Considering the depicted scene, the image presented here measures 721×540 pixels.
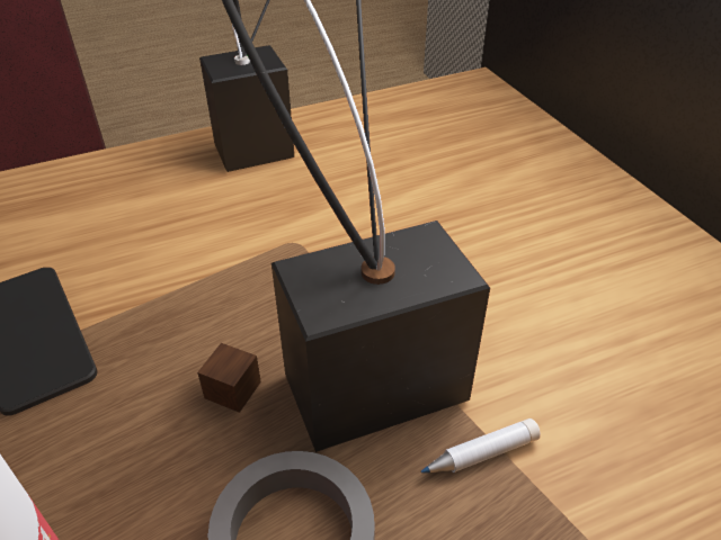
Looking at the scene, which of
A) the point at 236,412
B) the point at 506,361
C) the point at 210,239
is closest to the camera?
the point at 236,412

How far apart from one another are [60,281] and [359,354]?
1.127 ft

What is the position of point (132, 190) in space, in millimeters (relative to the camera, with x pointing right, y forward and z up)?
(-253, 713, 88)

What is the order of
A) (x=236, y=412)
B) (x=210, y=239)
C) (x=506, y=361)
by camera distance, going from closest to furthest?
(x=236, y=412) → (x=506, y=361) → (x=210, y=239)

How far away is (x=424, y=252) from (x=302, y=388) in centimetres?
12.6

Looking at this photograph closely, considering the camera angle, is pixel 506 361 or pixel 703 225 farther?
pixel 703 225

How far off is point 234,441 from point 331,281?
149 millimetres

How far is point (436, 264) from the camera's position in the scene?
433 millimetres

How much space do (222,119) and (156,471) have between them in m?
0.385

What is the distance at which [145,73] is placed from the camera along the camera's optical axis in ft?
7.943

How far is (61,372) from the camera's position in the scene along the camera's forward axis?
0.512 meters

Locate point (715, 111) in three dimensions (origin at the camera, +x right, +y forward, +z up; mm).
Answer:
(328, 608, 146)

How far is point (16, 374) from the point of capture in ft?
1.675

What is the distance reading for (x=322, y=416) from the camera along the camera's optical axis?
0.442 m

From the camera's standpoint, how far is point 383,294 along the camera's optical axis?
0.413 meters

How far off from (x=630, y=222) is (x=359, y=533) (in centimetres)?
43.9

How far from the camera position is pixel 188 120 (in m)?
2.156

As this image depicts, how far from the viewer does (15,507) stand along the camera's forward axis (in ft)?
0.803

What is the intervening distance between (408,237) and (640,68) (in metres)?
0.385

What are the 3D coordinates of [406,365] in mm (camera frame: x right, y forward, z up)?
(31, 439, -64)

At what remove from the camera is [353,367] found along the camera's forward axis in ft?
1.375
